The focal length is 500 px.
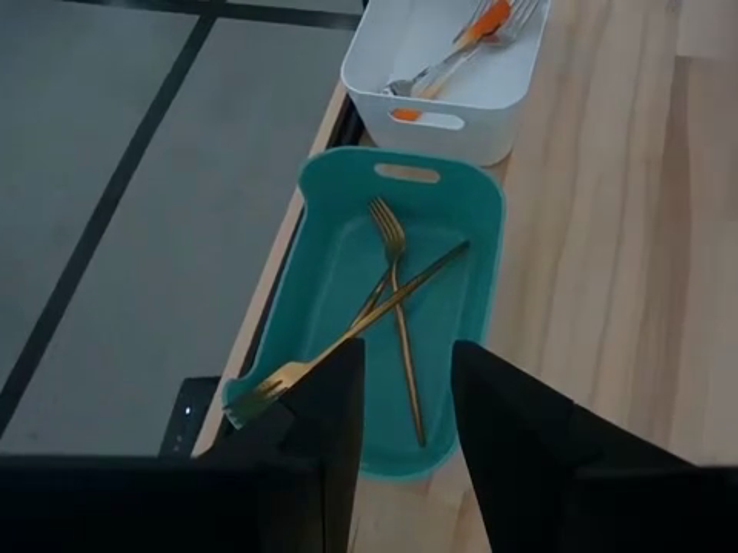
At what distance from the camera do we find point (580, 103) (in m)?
0.422

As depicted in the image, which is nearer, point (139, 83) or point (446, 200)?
point (446, 200)

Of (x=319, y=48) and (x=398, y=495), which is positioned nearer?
(x=398, y=495)

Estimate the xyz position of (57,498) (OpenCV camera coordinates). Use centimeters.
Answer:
(-2.2, 1.5, 3.4)

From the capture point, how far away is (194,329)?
132.1 centimetres

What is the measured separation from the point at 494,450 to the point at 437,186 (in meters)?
0.291

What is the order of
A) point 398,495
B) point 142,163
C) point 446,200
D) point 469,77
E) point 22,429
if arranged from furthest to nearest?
point 142,163 > point 22,429 > point 469,77 > point 446,200 > point 398,495

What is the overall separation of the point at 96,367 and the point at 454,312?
1.260 metres

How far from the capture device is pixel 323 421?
0.068m

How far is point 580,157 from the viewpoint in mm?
403

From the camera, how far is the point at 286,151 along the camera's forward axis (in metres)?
1.490

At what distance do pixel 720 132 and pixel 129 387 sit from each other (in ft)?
4.375

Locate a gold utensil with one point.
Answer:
(286, 377)

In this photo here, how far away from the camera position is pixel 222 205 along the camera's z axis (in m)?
1.457

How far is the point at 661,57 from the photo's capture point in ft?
1.393

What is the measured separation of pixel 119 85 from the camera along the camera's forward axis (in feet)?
5.653

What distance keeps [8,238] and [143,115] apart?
57.0cm

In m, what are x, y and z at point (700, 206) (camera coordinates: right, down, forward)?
(0.250, -0.053, 0.371)
